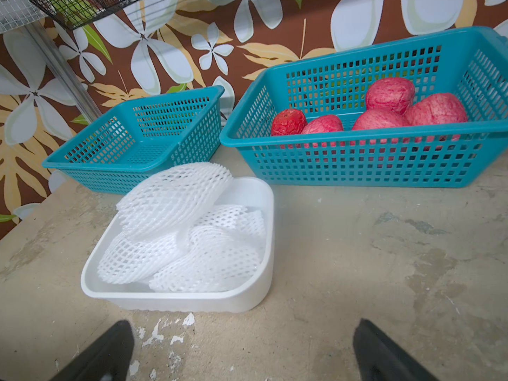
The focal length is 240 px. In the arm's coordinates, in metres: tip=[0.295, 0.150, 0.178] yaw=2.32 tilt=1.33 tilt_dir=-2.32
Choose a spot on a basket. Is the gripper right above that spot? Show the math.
Basket: at (380, 139)
Going straight down, the gripper lands: below the image
Error right in the image: about 0.140 m
Error up in the image: about 0.205 m
Image right, in the arm's axes = (cos(yaw), sin(yaw)) = (cos(2.32), sin(2.32)) = (-0.681, 0.732)
Image up, in the arm's axes = (-sin(yaw), cos(yaw)) = (-0.732, -0.681)
Move = error right * image right + error up * image up = 0.140 * (-0.681, 0.732) + 0.205 * (-0.732, -0.681) = (-0.245, -0.037) m
Goal = tip + move = (0.295, 0.150) + (-0.245, -0.037) = (0.050, 0.113) m
Length of the move = sqrt((-0.245)^2 + (-0.037)^2) = 0.248 m
Lined up (within 0.02 m)? 0.248 >= 0.02, so no
